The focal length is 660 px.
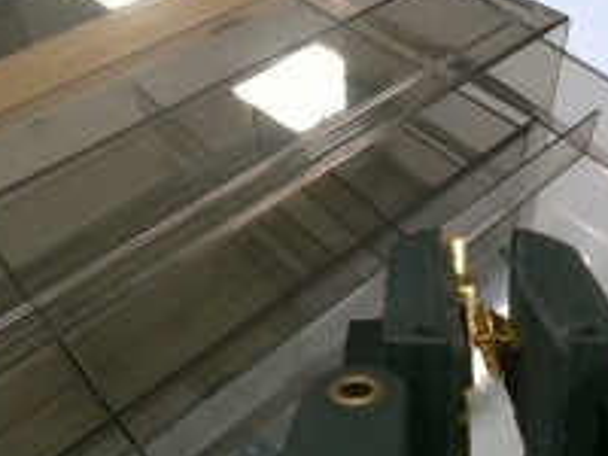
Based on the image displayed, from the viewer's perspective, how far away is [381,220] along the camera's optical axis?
17.9cm

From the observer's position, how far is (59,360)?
0.135m

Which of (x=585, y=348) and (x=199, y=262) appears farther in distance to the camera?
(x=199, y=262)

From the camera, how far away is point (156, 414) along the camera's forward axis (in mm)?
161

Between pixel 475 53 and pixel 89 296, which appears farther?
pixel 475 53

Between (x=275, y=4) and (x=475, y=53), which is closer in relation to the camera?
(x=475, y=53)

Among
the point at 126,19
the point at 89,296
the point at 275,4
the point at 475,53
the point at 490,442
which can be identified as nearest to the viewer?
the point at 89,296

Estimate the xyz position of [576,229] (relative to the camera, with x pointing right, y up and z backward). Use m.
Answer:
(0.113, 0.000, -0.260)

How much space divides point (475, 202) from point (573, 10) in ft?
0.780

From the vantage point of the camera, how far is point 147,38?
0.239 meters

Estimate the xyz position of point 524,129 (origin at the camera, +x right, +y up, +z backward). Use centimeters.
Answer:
(6.8, 3.1, -19.7)

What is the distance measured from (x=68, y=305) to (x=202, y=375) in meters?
0.042

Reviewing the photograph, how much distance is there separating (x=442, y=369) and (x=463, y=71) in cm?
11.3

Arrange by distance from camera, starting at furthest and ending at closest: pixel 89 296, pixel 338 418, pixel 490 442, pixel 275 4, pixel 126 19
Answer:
pixel 275 4 > pixel 126 19 > pixel 490 442 > pixel 89 296 > pixel 338 418

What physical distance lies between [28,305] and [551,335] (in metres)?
0.099

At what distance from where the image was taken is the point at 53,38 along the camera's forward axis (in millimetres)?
226

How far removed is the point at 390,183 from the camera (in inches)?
6.81

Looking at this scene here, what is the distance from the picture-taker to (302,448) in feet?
0.202

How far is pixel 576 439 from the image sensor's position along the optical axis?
7.2 centimetres

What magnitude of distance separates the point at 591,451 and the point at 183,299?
0.313 feet

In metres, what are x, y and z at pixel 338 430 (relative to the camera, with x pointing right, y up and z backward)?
(0.004, -0.020, -0.064)

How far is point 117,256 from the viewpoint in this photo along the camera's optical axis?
139mm

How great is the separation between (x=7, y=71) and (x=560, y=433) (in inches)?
8.04
